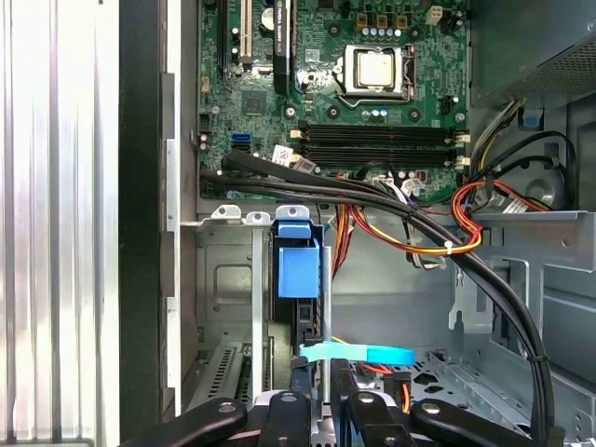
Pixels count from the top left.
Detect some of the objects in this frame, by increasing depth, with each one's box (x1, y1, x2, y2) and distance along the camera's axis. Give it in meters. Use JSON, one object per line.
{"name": "blue plastic latch", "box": [278, 221, 312, 239], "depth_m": 0.188}
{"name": "blue plastic latch", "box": [278, 239, 320, 299], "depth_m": 0.192}
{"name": "black cable bundle", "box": [201, 151, 554, 446], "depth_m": 0.262}
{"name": "red and yellow wire", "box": [348, 181, 548, 256], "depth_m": 0.282}
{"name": "black RAM slot", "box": [217, 0, 228, 74], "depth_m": 0.321}
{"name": "black RAM slot", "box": [299, 122, 467, 147], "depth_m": 0.327}
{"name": "green computer motherboard", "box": [198, 0, 468, 201], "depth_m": 0.328}
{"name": "black RAM slot", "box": [301, 146, 456, 168], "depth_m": 0.329}
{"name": "silver CPU processor", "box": [333, 45, 415, 102], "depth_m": 0.330}
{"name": "black cable bundle", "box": [469, 131, 578, 210], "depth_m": 0.348}
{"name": "blue plastic latch", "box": [522, 108, 544, 129], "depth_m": 0.355}

